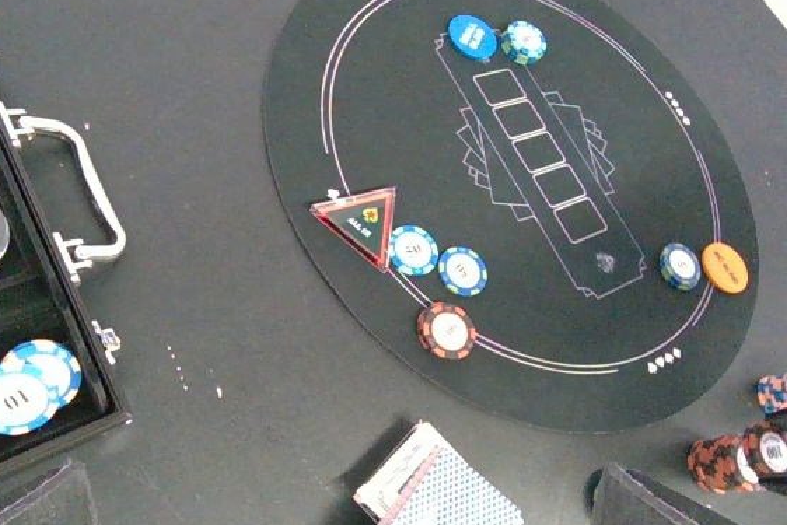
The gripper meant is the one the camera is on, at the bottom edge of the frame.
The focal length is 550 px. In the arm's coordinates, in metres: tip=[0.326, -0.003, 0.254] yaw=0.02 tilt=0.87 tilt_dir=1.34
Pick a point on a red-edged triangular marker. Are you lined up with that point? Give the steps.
Red-edged triangular marker: at (361, 216)
Going straight down, the gripper lands at: (227, 523)
Offset right in the image ≈ 0.079 m
Offset up in the image ≈ 0.212 m
Image right, in the arm's axes = (cos(yaw), sin(yaw)) = (cos(0.02), sin(0.02)) = (1.000, 0.020)
Image up, in the arm's axes = (-sin(yaw), cos(yaw)) = (-0.020, 1.000)
Move = offset right × image right + offset up × image up = 0.079 × (1.000, 0.020) + 0.212 × (-0.020, 1.000) = (0.075, 0.214) m
New position = tip + move = (0.326, -0.003) + (0.075, 0.214) = (0.401, 0.211) m
Distance to move = √(0.075² + 0.214²) = 0.227 m
Lined up (within 0.02 m)? 0.227 ≥ 0.02, so no
